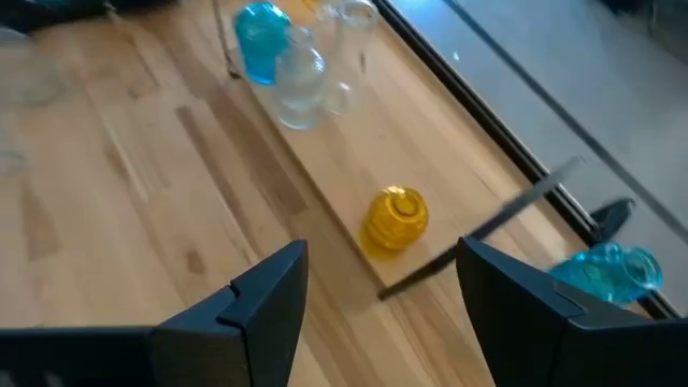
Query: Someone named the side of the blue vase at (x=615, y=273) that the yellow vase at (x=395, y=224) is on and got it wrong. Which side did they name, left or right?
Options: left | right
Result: right
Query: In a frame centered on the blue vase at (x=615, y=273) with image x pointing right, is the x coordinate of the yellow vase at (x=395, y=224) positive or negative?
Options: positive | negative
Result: negative
